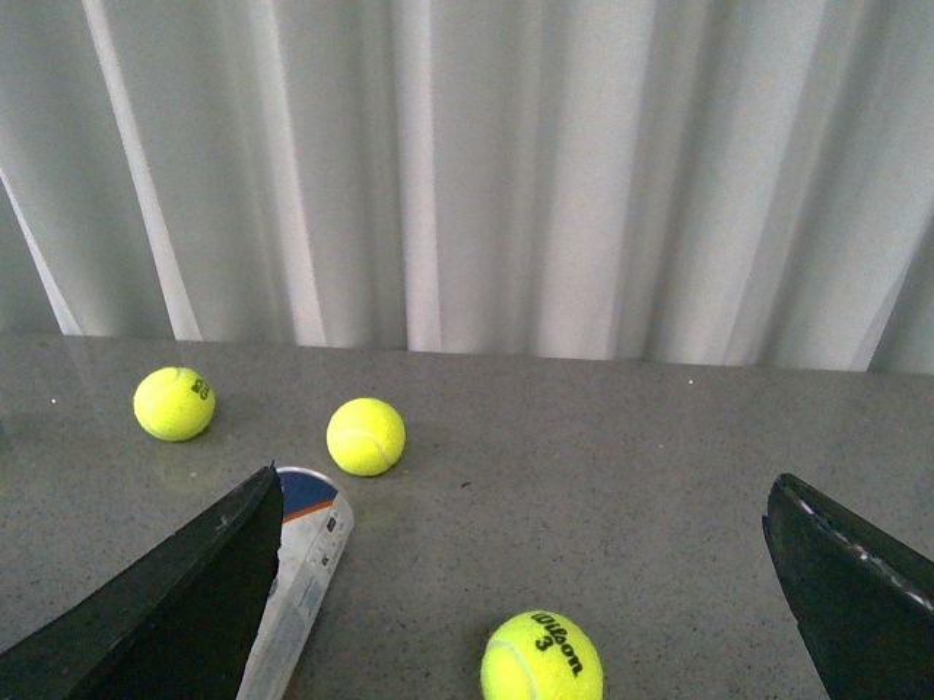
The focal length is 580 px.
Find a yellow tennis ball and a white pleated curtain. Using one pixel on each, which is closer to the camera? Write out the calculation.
Yellow tennis ball: at (543, 659), depth ≈ 29.7 cm
White pleated curtain: at (482, 175), depth ≈ 60.9 cm
Depths: 29.7 < 60.9
Closer: yellow tennis ball
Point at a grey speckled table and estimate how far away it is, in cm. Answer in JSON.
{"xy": [657, 481], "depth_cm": 51.7}
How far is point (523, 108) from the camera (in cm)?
58.3
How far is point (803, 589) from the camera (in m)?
0.089
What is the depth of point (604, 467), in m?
0.532
